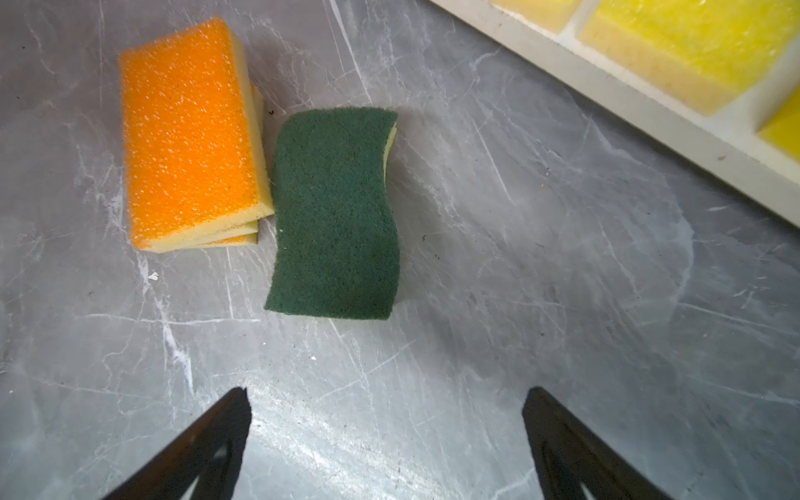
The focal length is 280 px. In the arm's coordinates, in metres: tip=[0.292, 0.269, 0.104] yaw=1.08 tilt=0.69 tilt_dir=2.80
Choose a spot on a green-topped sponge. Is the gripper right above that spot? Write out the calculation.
Green-topped sponge: pixel (337, 261)
Spot straight below the gripper: (404, 356)
Offset right in the image ≈ -0.030 m
Offset up in the image ≈ 0.051 m
Image right, in the arm's axes = (cos(yaw), sin(yaw)) = (cos(1.08), sin(1.08)) = (0.471, 0.882)
Image up, in the arm's axes = (-sin(yaw), cos(yaw)) = (-0.882, 0.471)
Move = offset right × image right + offset up × image up = -0.030 × (0.471, 0.882) + 0.051 × (-0.882, 0.471) = (-0.059, -0.002) m
New position = tip + move = (0.292, 0.269) + (-0.059, -0.002) = (0.233, 0.267) m
Length of the move = √((-0.059)² + (-0.002)²) = 0.059 m
Lined up (within 0.02 m)? 0.059 ≥ 0.02, so no
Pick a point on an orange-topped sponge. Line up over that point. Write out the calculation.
Orange-topped sponge: pixel (198, 184)
Spot straight below the gripper: (404, 356)
Offset right in the image ≈ -0.103 m
Offset up in the image ≈ 0.088 m
Image right, in the arm's axes = (cos(yaw), sin(yaw)) = (cos(1.08), sin(1.08)) = (0.471, 0.882)
Image up, in the arm's axes = (-sin(yaw), cos(yaw)) = (-0.882, 0.471)
Move = offset right × image right + offset up × image up = -0.103 × (0.471, 0.882) + 0.088 × (-0.882, 0.471) = (-0.126, -0.049) m
New position = tip + move = (0.292, 0.269) + (-0.126, -0.049) = (0.166, 0.220) m
Length of the move = √((-0.126)² + (-0.049)²) = 0.135 m
Lined up to begin with (within 0.02 m)? 0.135 ≥ 0.02, so no
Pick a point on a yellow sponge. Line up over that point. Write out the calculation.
Yellow sponge: pixel (701, 47)
Spot straight below the gripper: (404, 356)
Offset right in the image ≈ 0.127 m
Offset up in the image ≈ 0.125 m
Image right, in the arm's axes = (cos(yaw), sin(yaw)) = (cos(1.08), sin(1.08)) = (0.471, 0.882)
Image up, in the arm's axes = (-sin(yaw), cos(yaw)) = (-0.882, 0.471)
Move = offset right × image right + offset up × image up = 0.127 × (0.471, 0.882) + 0.125 × (-0.882, 0.471) = (-0.050, 0.171) m
New position = tip + move = (0.292, 0.269) + (-0.050, 0.171) = (0.242, 0.440) m
Length of the move = √((-0.050)² + 0.171²) = 0.178 m
Lined up to begin with (within 0.02 m)? 0.178 ≥ 0.02, so no
